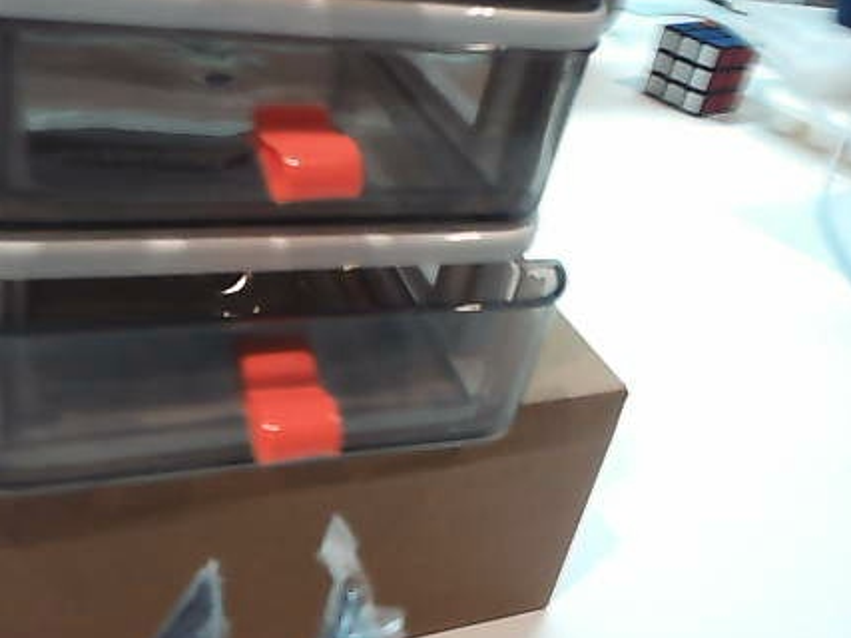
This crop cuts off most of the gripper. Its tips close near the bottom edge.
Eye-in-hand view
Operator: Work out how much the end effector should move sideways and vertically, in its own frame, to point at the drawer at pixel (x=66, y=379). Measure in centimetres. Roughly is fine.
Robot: 5 cm left, 4 cm down
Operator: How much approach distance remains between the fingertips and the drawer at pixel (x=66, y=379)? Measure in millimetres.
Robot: 88 mm
